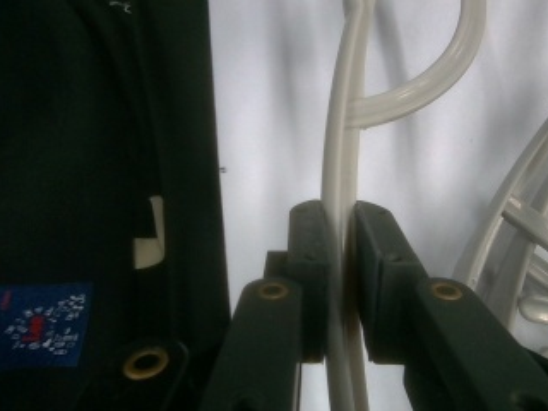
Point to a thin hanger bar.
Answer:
[343, 129]

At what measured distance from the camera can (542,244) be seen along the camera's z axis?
134 mm

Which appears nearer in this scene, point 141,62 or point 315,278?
point 315,278

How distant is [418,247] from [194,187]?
14.2 centimetres

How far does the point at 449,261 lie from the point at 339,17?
13.9cm

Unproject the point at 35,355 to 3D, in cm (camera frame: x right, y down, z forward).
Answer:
(-12.6, 7.9, 20.5)

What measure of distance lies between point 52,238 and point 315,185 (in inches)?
5.64

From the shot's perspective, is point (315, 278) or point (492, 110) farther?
point (492, 110)

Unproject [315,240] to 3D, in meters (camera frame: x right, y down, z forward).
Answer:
(0.010, 0.008, 0.088)

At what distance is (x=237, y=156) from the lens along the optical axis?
0.19m

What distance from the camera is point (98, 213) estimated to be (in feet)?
0.74

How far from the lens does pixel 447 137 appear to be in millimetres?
176

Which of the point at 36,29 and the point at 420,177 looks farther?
the point at 36,29

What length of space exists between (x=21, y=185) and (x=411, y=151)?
8.06 inches

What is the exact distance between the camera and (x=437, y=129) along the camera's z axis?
177 mm

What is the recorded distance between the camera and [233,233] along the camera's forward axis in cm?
18.0

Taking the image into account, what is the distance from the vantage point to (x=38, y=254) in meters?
0.20

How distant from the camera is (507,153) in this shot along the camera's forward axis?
6.70 inches
